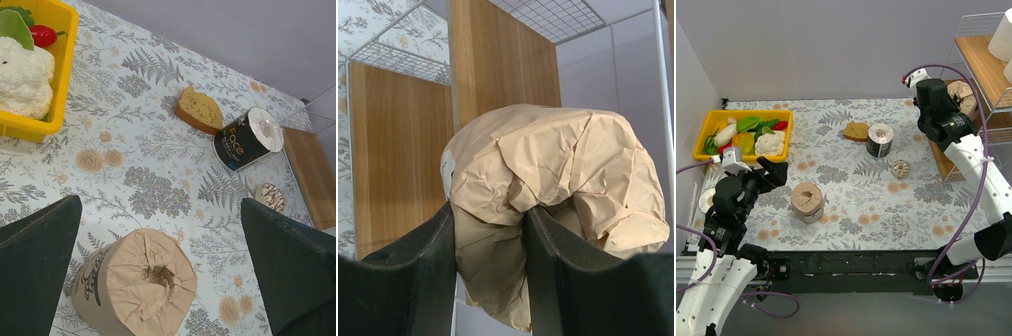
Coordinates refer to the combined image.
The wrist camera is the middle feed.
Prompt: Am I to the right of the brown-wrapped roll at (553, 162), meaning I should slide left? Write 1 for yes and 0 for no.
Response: 0

